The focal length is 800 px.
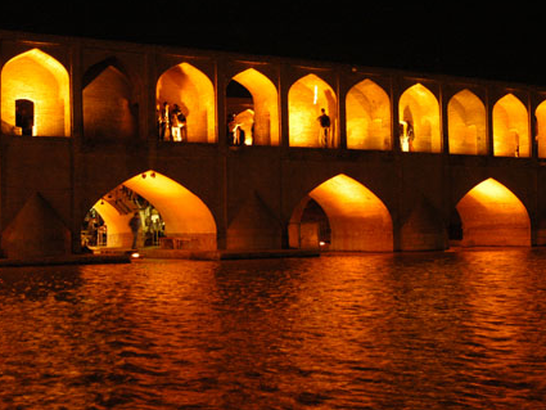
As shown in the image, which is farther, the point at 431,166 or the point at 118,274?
the point at 431,166

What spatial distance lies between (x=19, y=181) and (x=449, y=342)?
15.2 metres

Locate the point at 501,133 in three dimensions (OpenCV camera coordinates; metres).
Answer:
(7.88, -2.48, 27.11)

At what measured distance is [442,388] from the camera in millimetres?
4065

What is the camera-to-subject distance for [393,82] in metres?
23.6

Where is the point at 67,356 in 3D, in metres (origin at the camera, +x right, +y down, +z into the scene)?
(-1.33, 0.98, 5.23)

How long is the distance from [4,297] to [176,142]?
11.4 m

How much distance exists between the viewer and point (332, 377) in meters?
4.41

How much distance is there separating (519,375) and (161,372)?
2037 millimetres

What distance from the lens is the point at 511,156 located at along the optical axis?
85.7 ft

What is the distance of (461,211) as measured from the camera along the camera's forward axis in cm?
2694

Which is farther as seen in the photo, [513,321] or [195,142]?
[195,142]

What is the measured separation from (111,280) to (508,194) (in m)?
16.7

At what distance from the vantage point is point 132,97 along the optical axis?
21.0 meters

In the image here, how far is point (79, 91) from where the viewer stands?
19.6 metres

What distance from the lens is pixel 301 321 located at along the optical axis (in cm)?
670

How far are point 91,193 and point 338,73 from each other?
7866 millimetres

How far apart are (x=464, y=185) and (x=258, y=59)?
7.58 metres

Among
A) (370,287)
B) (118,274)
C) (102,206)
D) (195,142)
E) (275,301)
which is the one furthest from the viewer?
(102,206)

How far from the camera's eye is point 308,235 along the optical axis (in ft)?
82.3

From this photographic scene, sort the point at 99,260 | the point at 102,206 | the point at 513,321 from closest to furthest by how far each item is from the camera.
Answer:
the point at 513,321 < the point at 99,260 < the point at 102,206

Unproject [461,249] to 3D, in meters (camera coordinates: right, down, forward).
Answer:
(5.76, 1.37, 24.05)

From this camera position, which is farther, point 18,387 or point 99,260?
point 99,260
